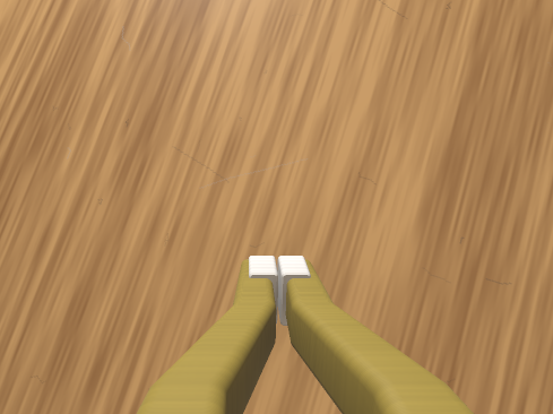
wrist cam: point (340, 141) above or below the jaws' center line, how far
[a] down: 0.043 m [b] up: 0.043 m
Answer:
b
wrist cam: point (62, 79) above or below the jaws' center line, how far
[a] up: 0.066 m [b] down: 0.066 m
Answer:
a
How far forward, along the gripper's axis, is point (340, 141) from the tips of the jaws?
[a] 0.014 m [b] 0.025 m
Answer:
b
